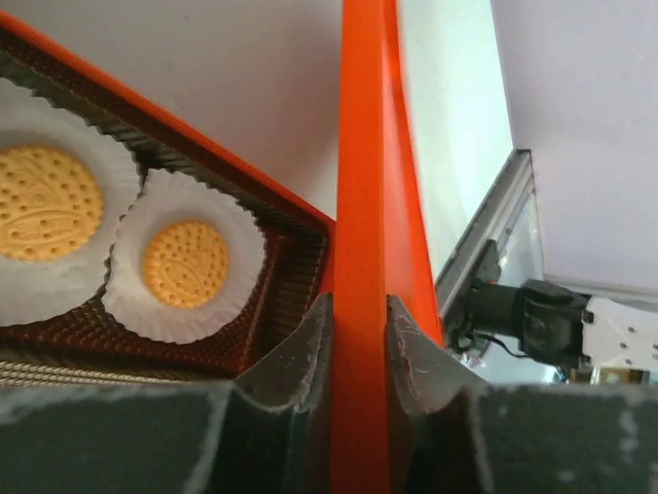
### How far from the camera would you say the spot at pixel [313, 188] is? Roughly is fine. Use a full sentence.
The spot at pixel [313, 188] lies at roughly 33 centimetres from the camera.

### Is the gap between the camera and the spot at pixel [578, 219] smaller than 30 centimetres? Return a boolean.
False

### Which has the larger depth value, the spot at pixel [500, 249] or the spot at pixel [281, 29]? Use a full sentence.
Of the spot at pixel [500, 249] and the spot at pixel [281, 29], the more remote from the camera is the spot at pixel [500, 249].

